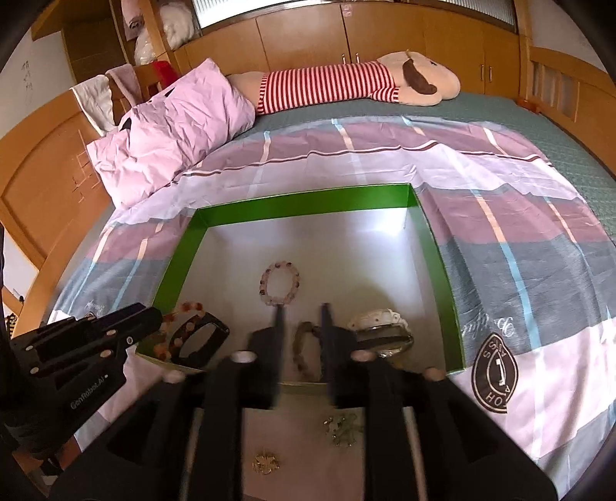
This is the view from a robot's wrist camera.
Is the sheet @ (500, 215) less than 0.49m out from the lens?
yes
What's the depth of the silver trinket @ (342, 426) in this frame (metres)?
0.163m
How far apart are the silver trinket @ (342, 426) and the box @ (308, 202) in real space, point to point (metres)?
0.239m
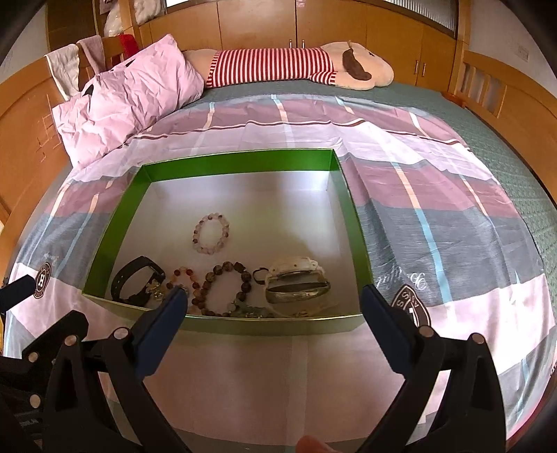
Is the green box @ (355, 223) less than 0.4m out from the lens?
yes
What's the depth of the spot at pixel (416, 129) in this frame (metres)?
0.465m
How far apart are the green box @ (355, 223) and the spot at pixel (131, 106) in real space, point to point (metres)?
0.656m
